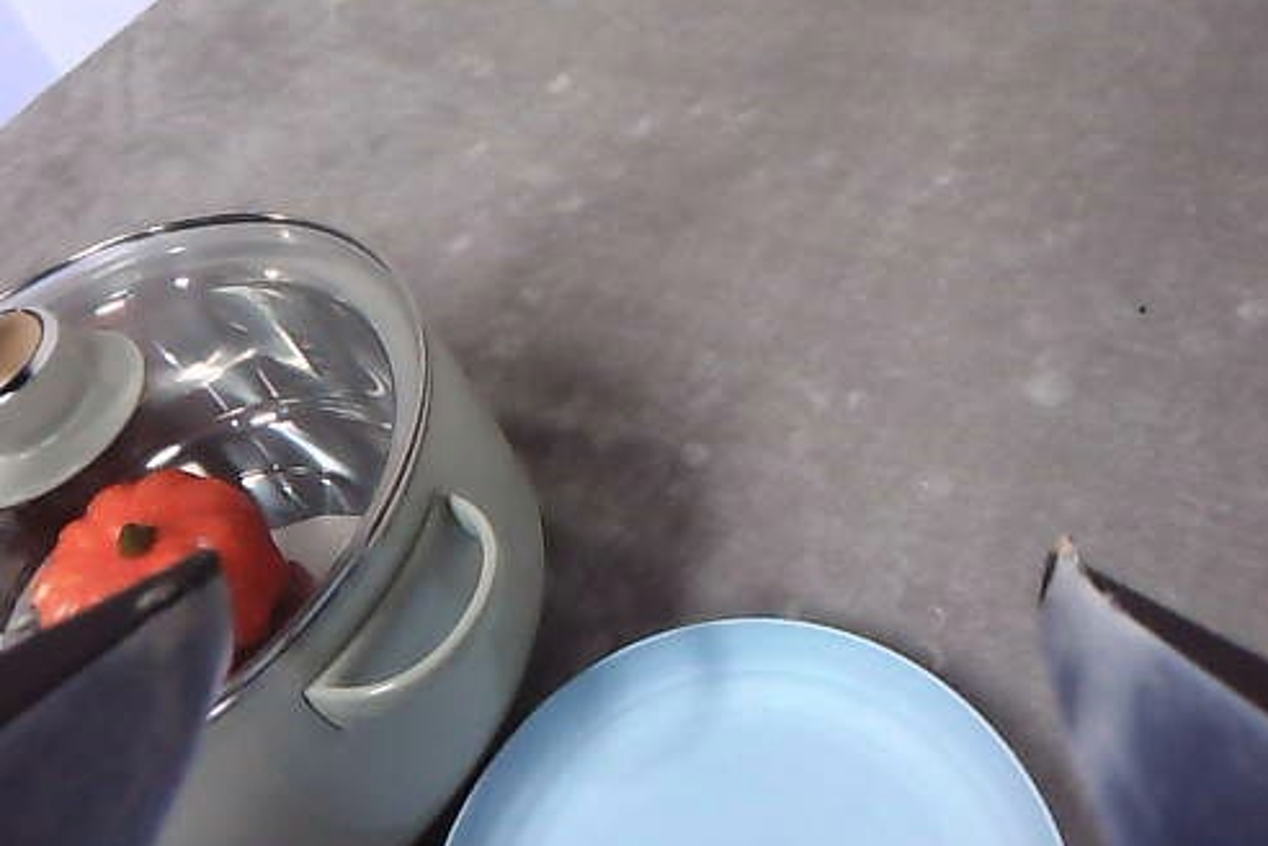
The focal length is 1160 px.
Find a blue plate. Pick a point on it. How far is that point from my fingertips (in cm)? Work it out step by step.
Where the fingertips would meet: at (638, 582), depth: about 13.4 cm
Blue plate: at (777, 767), depth: about 39.9 cm
Forward = object depth - fingertip depth = 39.9 - 13.4 = 26.5 cm
Right of the fingertips: about 4.7 cm
Down from the fingertips: about 11.4 cm
Distance = sqrt(forward^2 + right^2 + down^2) = sqrt(26.5^2 + 4.7^2 + 11.4^2) = 29.2 cm
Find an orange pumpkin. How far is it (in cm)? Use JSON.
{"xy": [150, 522], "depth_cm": 40.5}
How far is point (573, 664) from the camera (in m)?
0.447
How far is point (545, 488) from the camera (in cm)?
50.6
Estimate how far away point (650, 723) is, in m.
0.415
